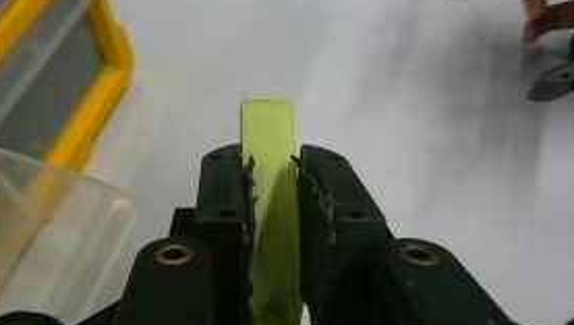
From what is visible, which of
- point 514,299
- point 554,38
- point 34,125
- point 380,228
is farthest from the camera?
point 554,38

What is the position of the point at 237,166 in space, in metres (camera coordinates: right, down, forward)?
(-0.011, 0.001, 0.097)

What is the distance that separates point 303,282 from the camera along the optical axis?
9.2cm

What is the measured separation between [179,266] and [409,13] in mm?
375

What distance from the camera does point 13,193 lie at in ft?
0.718

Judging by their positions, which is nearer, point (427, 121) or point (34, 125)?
point (34, 125)

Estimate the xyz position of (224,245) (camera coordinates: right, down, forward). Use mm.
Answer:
(-11, 14, 77)

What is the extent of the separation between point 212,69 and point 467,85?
194 mm

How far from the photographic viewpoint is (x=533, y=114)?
35.0 cm

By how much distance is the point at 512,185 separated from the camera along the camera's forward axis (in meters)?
0.318

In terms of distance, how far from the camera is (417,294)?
6.5cm

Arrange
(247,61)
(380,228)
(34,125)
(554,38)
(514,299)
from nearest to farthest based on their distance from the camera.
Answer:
(380,228) → (34,125) → (514,299) → (247,61) → (554,38)

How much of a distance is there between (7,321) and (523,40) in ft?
1.239

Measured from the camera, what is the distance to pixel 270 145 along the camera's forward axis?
0.102 metres

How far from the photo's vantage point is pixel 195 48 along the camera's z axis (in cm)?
35.8

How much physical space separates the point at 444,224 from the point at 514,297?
0.055 metres

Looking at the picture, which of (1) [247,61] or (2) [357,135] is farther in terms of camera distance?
(1) [247,61]

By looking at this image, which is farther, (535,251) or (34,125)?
(535,251)

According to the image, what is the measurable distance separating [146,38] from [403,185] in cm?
23.0

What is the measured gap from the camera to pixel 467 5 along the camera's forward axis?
1.330ft

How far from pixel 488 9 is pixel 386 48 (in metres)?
0.102

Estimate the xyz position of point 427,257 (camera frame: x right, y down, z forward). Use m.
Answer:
(0.022, 0.015, 0.075)

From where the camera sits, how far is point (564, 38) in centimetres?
39.1
